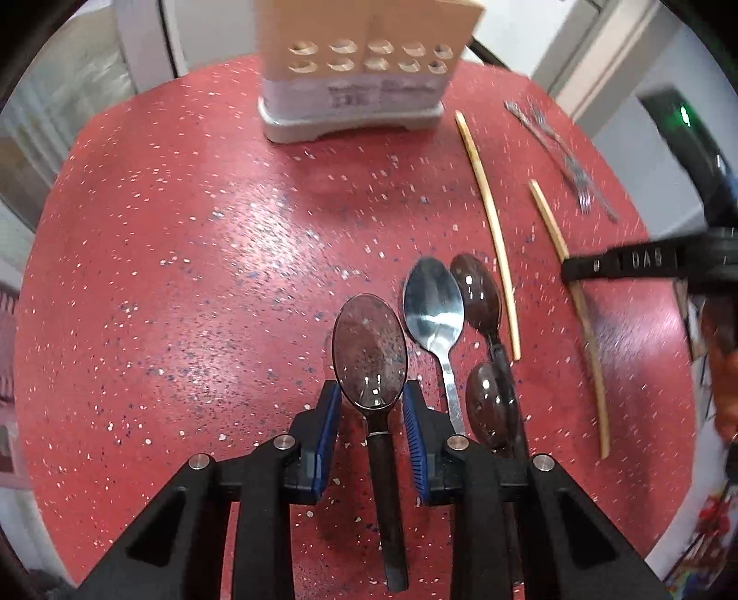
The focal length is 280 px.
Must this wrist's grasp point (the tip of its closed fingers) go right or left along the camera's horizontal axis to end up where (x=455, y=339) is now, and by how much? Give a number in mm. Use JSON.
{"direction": "right", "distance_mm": 47}

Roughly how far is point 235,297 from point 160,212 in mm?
102

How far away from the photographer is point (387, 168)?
0.191 meters

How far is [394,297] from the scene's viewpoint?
6.33 inches

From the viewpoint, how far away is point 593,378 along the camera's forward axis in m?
0.167

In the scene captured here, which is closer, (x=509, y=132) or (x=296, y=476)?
(x=296, y=476)

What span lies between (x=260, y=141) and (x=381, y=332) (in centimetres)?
18.4

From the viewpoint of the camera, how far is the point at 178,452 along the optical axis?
116mm

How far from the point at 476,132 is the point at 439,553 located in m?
0.343

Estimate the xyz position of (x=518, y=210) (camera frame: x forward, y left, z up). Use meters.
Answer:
(0.200, -0.120, 0.086)

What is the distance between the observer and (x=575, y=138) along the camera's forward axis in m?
0.279

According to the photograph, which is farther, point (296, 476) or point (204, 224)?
point (204, 224)

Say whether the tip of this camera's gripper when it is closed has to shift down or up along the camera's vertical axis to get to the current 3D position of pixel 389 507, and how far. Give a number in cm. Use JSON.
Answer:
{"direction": "down", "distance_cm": 5.4}

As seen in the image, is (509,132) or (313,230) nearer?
(313,230)

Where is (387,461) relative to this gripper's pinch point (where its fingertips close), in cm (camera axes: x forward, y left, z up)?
(-1.2, -0.7, -3.3)

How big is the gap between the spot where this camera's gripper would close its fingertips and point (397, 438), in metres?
0.034

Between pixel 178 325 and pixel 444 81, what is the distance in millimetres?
255

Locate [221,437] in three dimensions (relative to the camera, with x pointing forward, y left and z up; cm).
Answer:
(12.4, 7.9, -6.4)

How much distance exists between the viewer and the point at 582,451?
0.489ft

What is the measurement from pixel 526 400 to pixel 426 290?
9.6 cm

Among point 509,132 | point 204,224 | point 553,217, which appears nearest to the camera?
point 204,224

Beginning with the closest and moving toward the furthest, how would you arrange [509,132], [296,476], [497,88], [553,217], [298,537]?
[296,476] → [298,537] → [553,217] → [509,132] → [497,88]

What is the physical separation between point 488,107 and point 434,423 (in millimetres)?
348

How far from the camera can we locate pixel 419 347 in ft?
0.505

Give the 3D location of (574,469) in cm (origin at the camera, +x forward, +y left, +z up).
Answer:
(14.4, -14.8, -11.2)

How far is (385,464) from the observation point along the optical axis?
0.118 meters

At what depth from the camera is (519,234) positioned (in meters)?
0.192
